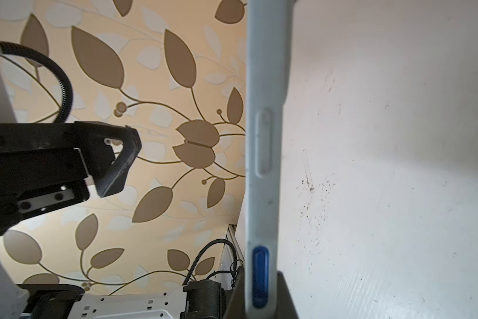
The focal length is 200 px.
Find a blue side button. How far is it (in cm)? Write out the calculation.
Position in the image: (259, 251)
Endpoints: (260, 246), (260, 308)
Apparent size = 308 - 246 = 62 px
Actual size: about 2.2 cm
Distance from the camera = focal length * actual size / apparent size = 200 * 2.2 / 62 = 7.1 cm
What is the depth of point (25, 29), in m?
0.482
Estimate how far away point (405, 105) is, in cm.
21.8
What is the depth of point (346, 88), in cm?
30.5
